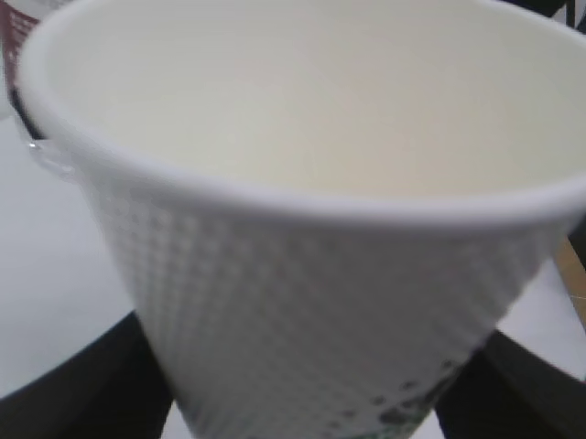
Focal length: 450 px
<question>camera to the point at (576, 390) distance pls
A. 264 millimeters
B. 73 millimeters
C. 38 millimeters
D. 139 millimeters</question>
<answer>B. 73 millimeters</answer>
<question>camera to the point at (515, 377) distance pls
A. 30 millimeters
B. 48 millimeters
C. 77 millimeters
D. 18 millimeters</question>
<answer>C. 77 millimeters</answer>
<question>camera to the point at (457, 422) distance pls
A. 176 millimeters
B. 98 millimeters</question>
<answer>B. 98 millimeters</answer>
